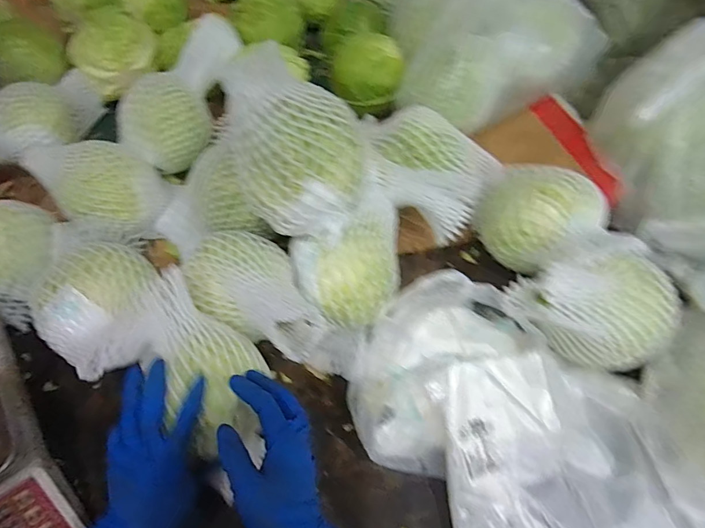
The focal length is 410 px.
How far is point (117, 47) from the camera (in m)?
0.688
